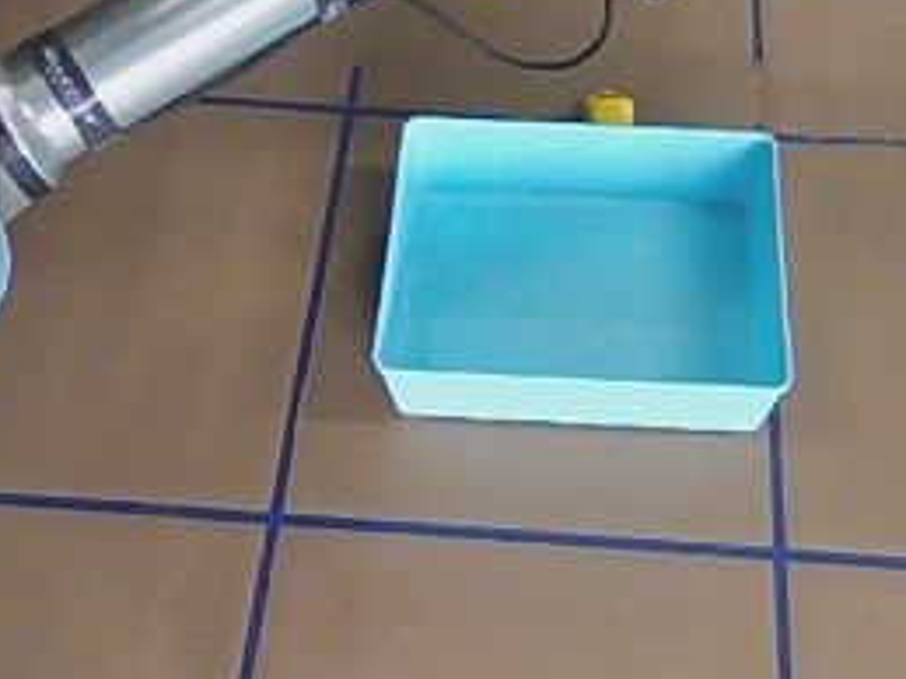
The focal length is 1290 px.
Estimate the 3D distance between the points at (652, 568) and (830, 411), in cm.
20.4
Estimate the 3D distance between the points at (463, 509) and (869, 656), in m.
0.325
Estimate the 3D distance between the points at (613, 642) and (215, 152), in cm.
57.5
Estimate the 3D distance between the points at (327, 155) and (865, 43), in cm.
55.1
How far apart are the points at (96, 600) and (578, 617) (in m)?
0.368
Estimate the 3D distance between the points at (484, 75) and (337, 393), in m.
0.356
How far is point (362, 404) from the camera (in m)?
1.081
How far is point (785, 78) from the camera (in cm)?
127.7
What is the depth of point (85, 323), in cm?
112.3
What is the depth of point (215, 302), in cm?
113.3
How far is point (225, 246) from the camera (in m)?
1.167
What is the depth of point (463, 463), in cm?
105.0
